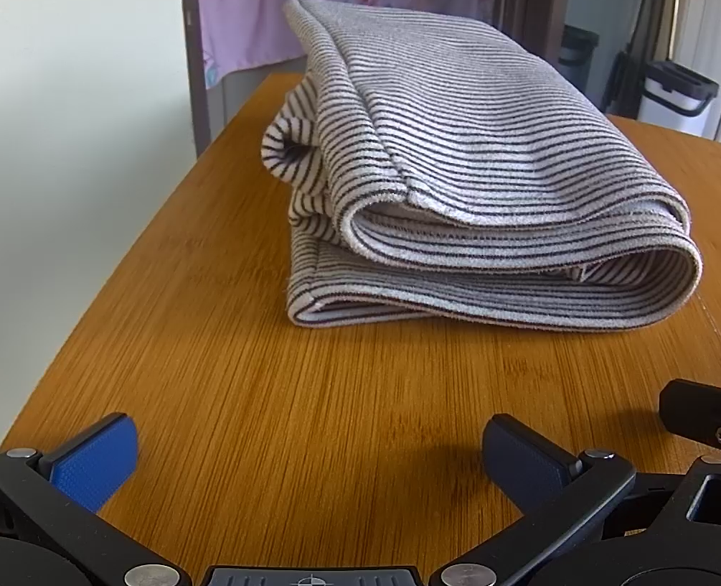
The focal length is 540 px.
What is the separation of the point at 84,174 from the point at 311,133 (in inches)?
12.58

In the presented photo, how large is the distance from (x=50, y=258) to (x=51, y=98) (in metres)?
0.141

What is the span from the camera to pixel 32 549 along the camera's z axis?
59 millimetres

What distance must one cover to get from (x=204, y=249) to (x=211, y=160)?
93 mm

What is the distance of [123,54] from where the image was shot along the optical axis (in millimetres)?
379

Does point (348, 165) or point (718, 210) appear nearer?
point (348, 165)

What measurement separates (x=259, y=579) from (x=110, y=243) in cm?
45.8

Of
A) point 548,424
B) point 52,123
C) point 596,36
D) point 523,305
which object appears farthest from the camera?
point 596,36

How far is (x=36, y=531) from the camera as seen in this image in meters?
0.067

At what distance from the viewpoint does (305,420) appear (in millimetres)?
164

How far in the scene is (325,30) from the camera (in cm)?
21.4

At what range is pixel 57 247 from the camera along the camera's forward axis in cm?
41.7

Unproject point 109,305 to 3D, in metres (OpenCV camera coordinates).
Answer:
(-0.099, 0.005, 0.198)

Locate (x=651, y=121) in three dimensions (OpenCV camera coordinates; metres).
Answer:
(0.785, -0.451, 1.244)

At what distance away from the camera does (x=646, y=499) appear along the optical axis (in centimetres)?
8.5

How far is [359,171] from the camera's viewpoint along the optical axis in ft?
0.499

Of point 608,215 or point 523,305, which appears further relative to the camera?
point 523,305

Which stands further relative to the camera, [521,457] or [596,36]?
[596,36]

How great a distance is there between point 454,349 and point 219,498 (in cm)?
9.6

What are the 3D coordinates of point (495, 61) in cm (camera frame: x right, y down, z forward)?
(6.8, -11.2, 24.2)

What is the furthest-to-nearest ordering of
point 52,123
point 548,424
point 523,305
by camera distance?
1. point 52,123
2. point 523,305
3. point 548,424

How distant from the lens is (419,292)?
0.184 m

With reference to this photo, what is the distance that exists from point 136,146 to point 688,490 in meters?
0.463
